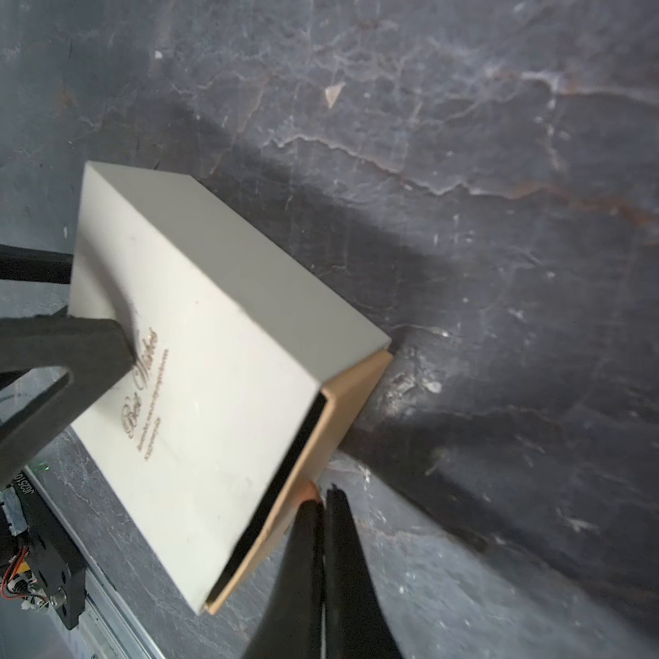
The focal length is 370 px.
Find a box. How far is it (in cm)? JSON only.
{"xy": [230, 413], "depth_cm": 8.8}
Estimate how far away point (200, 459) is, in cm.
9.8
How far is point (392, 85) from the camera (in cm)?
8.8
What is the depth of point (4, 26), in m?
0.19
